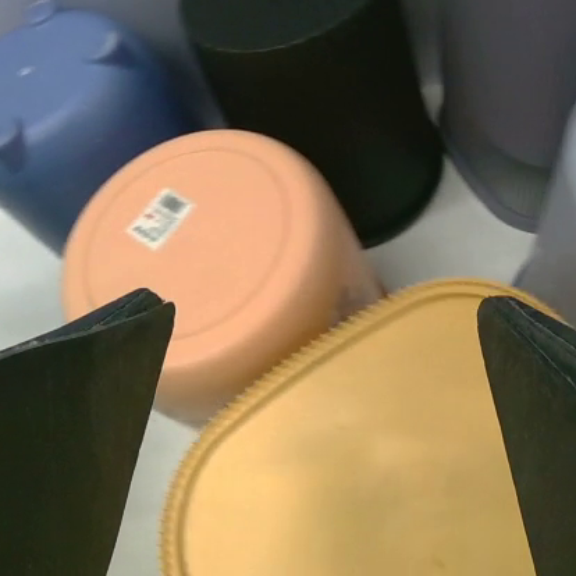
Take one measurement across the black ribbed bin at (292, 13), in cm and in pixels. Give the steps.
Actual size ≈ 17.4 cm
Edges: (230, 122), (409, 44)
Size in the image = sqrt((409 - 230)^2 + (122 - 44)^2) = 195 px
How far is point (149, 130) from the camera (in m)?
0.489
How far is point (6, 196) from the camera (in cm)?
46.6
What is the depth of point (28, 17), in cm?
51.4
